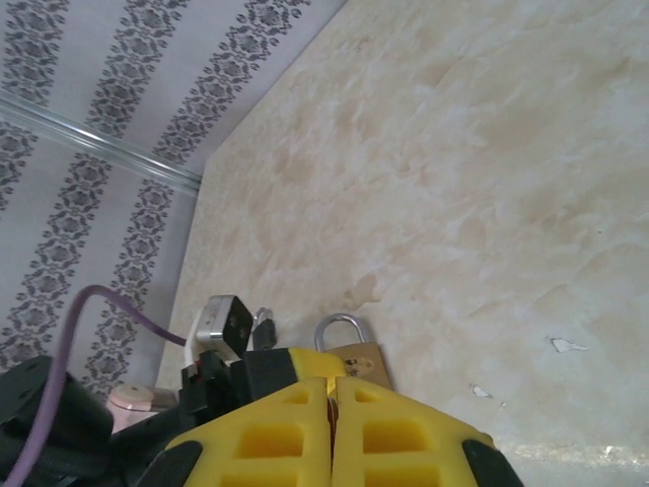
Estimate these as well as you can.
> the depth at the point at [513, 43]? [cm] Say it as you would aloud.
twenty-eight centimetres
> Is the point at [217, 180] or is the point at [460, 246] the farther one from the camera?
the point at [217, 180]
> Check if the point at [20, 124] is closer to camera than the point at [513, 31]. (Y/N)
N
